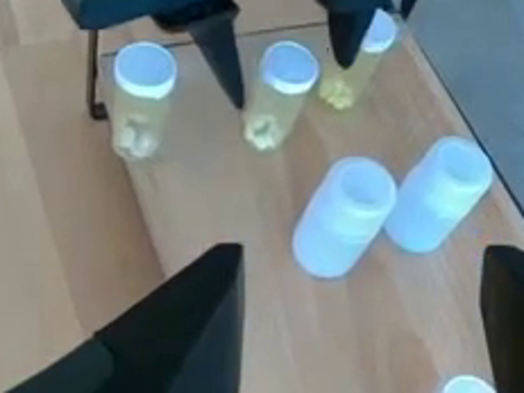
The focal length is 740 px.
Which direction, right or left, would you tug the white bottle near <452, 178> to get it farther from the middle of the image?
right
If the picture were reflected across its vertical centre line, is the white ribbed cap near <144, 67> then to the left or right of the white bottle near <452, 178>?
right
